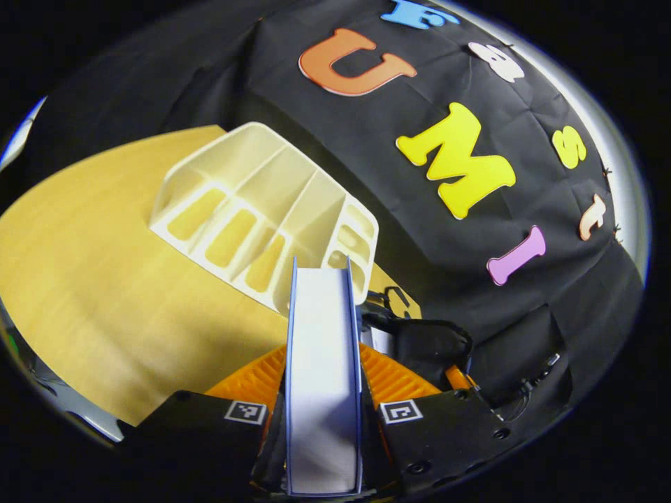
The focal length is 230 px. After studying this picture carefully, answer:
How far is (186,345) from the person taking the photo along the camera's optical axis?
0.623ft

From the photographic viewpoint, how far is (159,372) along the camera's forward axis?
0.479 feet

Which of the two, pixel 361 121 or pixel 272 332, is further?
pixel 361 121

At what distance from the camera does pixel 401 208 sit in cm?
58.2

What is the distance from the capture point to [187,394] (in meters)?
0.057

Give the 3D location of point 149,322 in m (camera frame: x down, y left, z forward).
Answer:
(0.091, 0.207, 0.170)

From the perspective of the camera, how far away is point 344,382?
3.63 inches

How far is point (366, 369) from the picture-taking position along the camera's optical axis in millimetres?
104

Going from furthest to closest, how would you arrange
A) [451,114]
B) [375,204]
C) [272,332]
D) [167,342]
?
[375,204], [451,114], [272,332], [167,342]

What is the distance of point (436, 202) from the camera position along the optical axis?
1.803ft

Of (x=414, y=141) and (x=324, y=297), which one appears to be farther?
(x=414, y=141)

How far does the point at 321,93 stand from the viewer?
37.5 centimetres

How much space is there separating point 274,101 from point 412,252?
63.0cm

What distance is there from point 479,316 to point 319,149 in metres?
0.853

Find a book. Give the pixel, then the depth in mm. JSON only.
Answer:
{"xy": [323, 363], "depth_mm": 100}

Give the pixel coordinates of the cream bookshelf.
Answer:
(266, 209)

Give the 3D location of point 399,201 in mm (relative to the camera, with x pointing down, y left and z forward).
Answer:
(-153, -174, 567)
